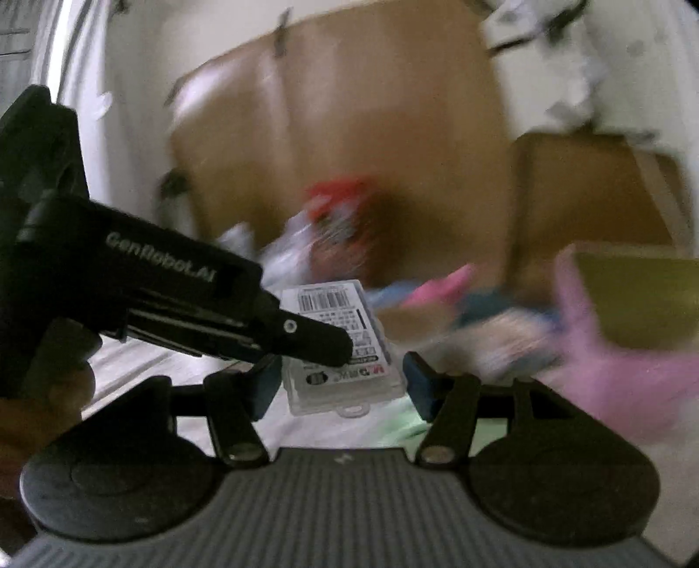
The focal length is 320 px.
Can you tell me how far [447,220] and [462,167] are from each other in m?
0.09

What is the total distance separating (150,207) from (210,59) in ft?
1.40

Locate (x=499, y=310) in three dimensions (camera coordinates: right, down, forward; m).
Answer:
(0.201, 0.036, 0.383)

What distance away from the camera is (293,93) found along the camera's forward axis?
530mm

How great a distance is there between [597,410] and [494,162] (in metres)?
0.40

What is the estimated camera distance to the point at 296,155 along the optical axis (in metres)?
0.57

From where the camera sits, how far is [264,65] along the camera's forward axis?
530 mm

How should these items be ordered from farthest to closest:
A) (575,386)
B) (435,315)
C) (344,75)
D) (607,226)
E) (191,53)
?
(191,53) > (344,75) > (607,226) > (435,315) > (575,386)

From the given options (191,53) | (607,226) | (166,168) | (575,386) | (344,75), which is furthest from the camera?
(166,168)

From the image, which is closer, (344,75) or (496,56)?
(496,56)

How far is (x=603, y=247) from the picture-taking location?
0.34 meters

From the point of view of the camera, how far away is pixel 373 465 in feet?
0.18

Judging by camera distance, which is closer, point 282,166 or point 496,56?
point 496,56

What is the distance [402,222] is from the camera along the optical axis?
53.8 centimetres

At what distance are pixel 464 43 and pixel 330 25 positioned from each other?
0.786 ft

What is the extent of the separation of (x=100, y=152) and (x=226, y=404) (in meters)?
0.90

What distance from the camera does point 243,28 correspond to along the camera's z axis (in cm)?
52.1

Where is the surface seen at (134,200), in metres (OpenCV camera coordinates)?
(-0.554, -0.219, 0.734)

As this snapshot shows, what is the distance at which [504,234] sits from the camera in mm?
478

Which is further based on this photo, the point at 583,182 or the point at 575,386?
the point at 583,182

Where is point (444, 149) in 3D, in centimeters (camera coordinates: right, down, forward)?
(16.3, -21.0, 47.1)

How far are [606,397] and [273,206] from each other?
1.997 ft

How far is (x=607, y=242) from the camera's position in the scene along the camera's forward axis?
385 mm
